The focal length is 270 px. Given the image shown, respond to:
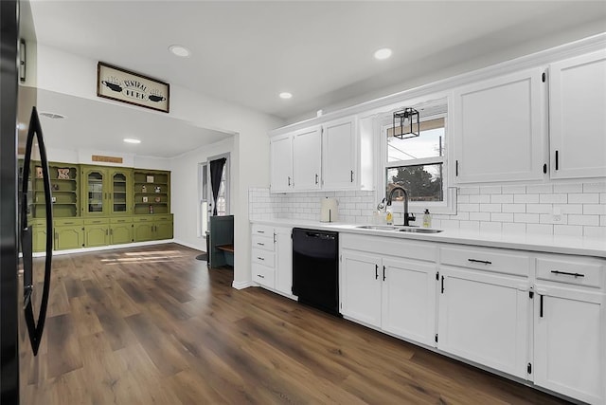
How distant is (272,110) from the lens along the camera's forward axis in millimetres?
3975

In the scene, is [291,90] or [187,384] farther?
[291,90]

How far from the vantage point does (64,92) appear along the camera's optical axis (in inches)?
93.2

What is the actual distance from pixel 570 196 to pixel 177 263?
5666 mm

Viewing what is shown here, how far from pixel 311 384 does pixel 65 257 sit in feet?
21.7

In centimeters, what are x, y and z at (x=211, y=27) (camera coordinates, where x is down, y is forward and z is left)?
(-134, 209, 70)

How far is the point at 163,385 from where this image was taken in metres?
1.82

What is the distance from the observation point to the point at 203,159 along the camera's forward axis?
21.2 ft

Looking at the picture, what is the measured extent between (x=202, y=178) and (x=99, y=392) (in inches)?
210

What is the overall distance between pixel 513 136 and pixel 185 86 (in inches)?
128

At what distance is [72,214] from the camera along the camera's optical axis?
6812mm

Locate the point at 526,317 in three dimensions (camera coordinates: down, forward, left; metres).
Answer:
(0.73, 1.73, -1.42)

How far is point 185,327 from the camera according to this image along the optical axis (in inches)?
104

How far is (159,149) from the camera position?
21.6 feet

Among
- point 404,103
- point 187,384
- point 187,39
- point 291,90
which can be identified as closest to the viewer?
point 187,384

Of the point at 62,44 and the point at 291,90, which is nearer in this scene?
the point at 62,44

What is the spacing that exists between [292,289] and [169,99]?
102 inches

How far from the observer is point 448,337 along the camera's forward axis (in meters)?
2.04

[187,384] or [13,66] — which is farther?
[187,384]

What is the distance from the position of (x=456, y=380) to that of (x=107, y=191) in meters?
8.02

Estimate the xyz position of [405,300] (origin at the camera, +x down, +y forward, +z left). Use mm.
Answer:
(815, 2275, -858)

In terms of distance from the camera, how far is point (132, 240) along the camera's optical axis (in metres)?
7.25

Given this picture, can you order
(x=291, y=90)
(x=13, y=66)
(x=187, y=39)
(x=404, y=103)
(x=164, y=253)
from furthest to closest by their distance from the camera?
1. (x=164, y=253)
2. (x=291, y=90)
3. (x=404, y=103)
4. (x=187, y=39)
5. (x=13, y=66)
